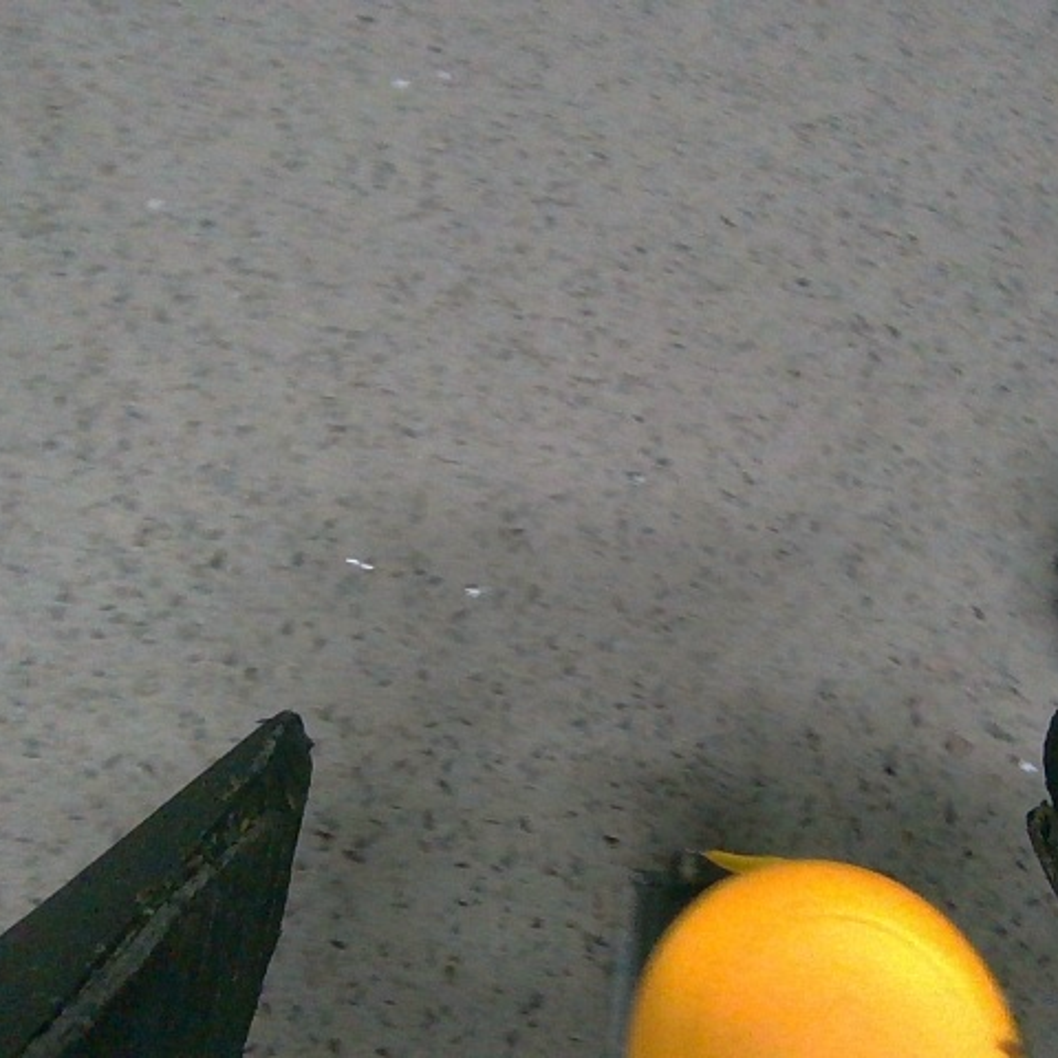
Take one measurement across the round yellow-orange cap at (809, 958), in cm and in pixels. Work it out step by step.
Real size ≈ 3.2 cm
Endpoints: (651, 958), (979, 958)
Size in pixels = 979 - 651 = 328 px
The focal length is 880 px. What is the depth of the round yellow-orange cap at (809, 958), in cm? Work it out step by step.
Distance from the camera = focal length × real size / size in pixels = 880 × 3.2 / 328 = 8.6 cm
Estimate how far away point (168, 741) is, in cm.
16.0
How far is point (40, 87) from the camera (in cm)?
22.4
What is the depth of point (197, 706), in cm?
16.3
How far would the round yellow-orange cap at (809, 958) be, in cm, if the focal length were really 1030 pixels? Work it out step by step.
Distance from the camera = focal length × real size / size in pixels = 1030 × 3.2 / 328 = 10.0 cm
